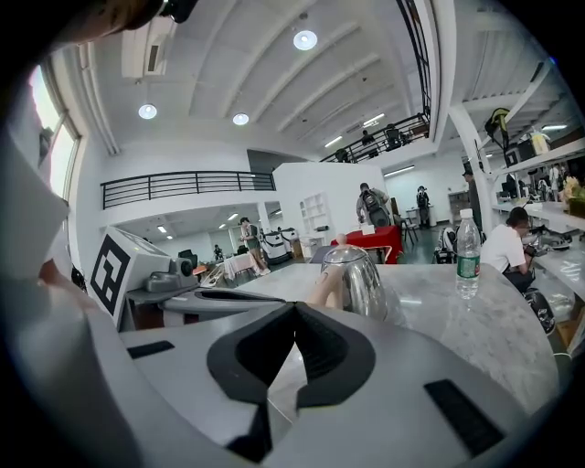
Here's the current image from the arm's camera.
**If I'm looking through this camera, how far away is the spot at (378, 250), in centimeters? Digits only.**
146.5

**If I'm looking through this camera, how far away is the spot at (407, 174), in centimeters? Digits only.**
380.8

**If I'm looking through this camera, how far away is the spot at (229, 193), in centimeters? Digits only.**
421.9

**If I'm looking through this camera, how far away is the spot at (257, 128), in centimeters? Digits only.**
512.4

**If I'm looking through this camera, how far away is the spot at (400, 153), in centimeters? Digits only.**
320.6

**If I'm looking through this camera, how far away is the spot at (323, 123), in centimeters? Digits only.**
543.6

